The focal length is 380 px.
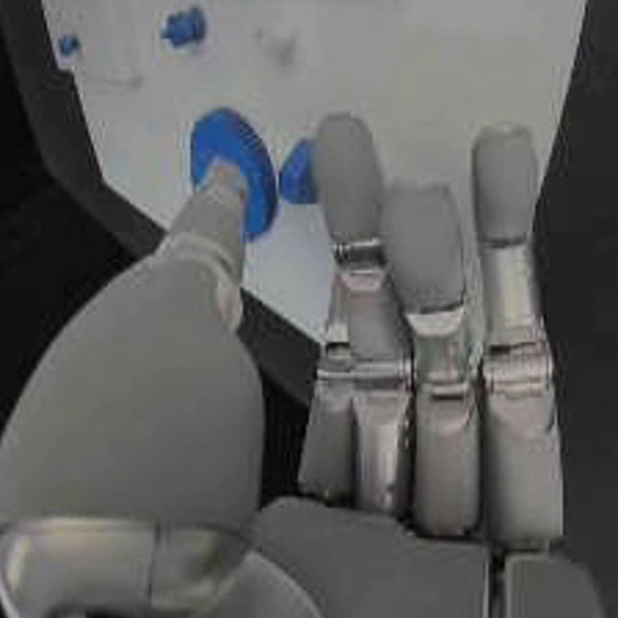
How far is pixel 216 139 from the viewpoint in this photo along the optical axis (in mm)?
182

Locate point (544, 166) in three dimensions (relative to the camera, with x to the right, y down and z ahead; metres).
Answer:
(0.081, -0.038, 0.112)

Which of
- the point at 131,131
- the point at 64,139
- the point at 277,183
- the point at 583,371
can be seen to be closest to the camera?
the point at 583,371

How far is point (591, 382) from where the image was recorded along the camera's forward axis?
14.2 centimetres

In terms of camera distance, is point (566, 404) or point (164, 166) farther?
point (164, 166)

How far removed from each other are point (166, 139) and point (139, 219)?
14.0 centimetres

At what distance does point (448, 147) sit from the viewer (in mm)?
133

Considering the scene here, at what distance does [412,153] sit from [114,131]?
0.276 meters

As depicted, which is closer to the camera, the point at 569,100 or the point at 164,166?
the point at 569,100

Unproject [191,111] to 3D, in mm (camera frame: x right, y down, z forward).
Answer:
(-71, -97, 213)

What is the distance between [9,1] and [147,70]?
1.238 ft

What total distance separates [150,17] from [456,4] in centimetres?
17.6

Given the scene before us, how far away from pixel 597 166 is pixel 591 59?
29 millimetres

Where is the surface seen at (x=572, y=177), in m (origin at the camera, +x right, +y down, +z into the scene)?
(0.092, -0.035, 0.110)

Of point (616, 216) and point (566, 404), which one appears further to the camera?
point (566, 404)

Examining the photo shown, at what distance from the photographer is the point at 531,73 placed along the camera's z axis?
0.099 m

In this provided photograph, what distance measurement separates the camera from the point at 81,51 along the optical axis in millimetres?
235

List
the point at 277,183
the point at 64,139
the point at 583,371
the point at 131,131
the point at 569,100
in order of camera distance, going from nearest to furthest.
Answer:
the point at 569,100 < the point at 583,371 < the point at 277,183 < the point at 131,131 < the point at 64,139

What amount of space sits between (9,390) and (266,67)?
0.872 metres

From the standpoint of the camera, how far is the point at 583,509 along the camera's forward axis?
176 millimetres

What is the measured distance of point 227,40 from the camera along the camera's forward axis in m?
0.166

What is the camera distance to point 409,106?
0.438ft

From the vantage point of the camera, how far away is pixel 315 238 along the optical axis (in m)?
0.200
